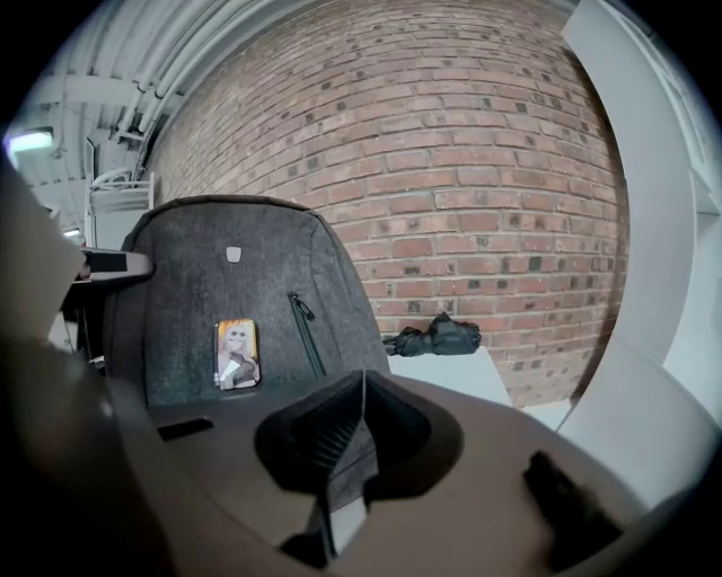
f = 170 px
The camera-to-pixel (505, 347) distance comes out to 439mm.
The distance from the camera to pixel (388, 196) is 425mm.
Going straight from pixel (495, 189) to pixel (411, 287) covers 355mm.
